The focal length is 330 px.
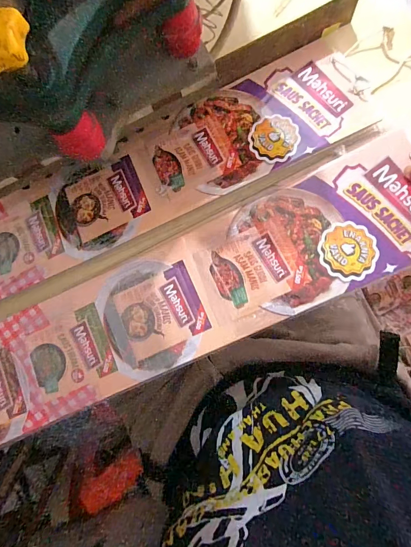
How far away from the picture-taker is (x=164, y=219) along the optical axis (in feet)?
1.153

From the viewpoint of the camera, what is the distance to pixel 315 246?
32.6cm

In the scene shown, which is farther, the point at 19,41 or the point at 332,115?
the point at 332,115

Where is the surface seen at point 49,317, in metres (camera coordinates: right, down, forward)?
(-0.174, 0.048, 0.362)

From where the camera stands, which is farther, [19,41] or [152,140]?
[152,140]

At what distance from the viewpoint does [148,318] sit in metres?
0.352

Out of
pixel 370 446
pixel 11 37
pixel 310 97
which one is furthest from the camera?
pixel 310 97

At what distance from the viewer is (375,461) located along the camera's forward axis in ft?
0.982

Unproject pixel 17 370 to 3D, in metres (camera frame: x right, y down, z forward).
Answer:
(-0.206, 0.105, 0.361)

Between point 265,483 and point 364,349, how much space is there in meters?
0.233

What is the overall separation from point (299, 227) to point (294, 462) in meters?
0.225

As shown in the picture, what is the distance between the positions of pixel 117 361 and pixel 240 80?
339mm

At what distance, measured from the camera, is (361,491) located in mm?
290

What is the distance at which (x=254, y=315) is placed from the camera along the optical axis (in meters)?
0.330

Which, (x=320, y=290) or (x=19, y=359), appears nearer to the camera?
(x=320, y=290)

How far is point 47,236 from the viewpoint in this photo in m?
0.371

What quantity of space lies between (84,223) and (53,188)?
0.062m

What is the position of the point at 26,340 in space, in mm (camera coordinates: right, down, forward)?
(-199, 73, 363)

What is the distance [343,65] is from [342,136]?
0.086m

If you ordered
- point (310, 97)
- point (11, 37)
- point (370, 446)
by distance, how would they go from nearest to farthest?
point (11, 37) < point (370, 446) < point (310, 97)

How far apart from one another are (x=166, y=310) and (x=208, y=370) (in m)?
0.189

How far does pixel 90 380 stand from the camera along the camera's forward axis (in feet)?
1.156

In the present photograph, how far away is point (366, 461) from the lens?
0.301 metres
